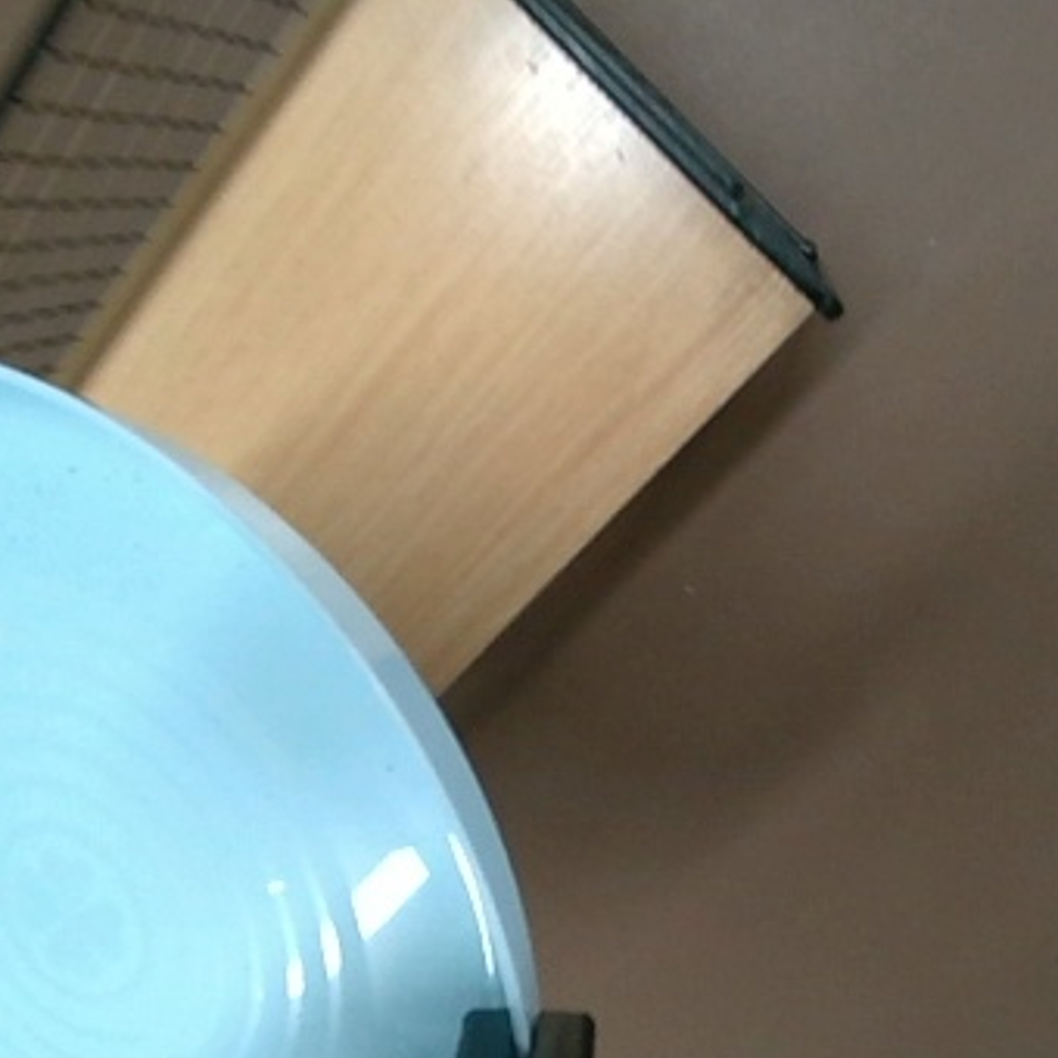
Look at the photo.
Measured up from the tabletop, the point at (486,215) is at 161mm.
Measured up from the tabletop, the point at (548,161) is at 160mm.
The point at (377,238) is 162mm above the tabletop.
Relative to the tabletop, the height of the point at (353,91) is 162mm.
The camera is 497mm above the tabletop.
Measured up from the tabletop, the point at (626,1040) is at 0mm.
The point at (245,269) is 163mm above the tabletop.
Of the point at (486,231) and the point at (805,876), the point at (486,231) is higher.
